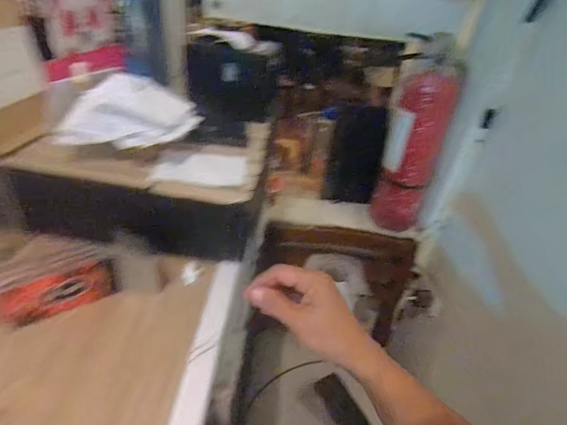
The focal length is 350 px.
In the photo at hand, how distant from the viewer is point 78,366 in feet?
1.18

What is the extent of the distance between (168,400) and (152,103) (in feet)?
1.22

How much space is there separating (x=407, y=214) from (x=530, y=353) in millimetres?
430

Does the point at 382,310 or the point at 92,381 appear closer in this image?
the point at 92,381

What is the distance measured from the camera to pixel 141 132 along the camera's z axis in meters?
0.46

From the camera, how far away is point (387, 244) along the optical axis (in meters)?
1.07

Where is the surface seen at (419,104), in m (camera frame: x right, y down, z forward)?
(0.330, -0.262, 0.846)

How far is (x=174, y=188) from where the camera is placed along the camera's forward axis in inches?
17.96

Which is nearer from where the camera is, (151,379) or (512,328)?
(151,379)

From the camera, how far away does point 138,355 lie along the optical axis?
38.5 centimetres

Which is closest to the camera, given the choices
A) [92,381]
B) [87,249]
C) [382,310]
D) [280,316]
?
[280,316]

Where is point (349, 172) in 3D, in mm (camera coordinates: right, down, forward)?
(208, -127, 1096)

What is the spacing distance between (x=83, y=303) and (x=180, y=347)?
12.6 centimetres

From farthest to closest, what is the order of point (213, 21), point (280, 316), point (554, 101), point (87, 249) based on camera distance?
point (213, 21) → point (554, 101) → point (87, 249) → point (280, 316)

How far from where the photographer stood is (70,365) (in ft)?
1.17

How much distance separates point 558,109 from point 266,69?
21.56 inches

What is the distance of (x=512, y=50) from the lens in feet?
2.48

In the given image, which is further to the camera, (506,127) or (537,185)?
(506,127)

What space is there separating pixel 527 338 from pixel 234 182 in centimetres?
77.9

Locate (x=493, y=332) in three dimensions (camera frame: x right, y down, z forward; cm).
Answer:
(53.3, 30.5, 88.3)

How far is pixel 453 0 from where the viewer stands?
83.2cm

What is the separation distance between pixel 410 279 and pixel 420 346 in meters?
0.22

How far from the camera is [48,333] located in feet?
1.24
